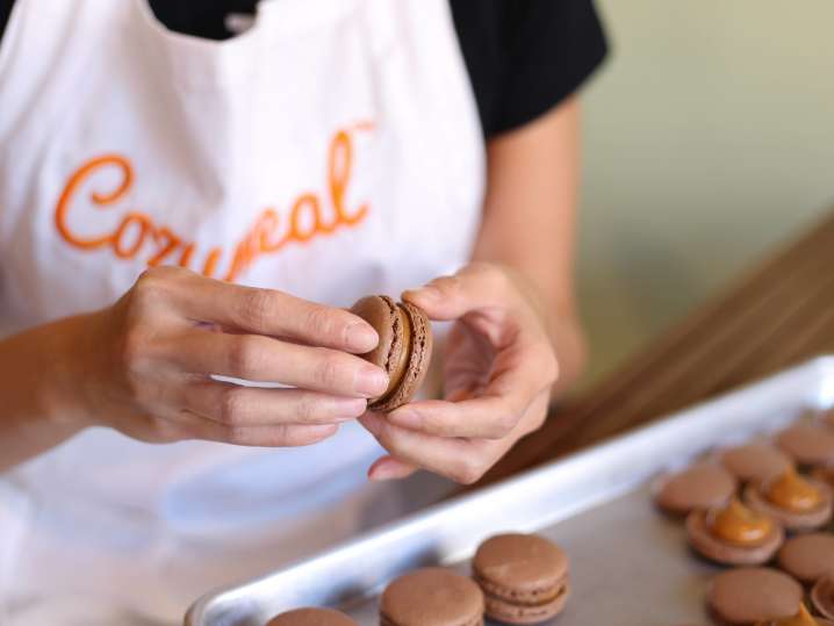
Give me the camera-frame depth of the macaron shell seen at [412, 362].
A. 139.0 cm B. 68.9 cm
B.
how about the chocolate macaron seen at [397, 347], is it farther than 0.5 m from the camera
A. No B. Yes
B.
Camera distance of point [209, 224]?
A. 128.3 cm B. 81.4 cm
B.
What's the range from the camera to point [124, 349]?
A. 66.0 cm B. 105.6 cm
A.
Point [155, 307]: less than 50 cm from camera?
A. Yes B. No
B.
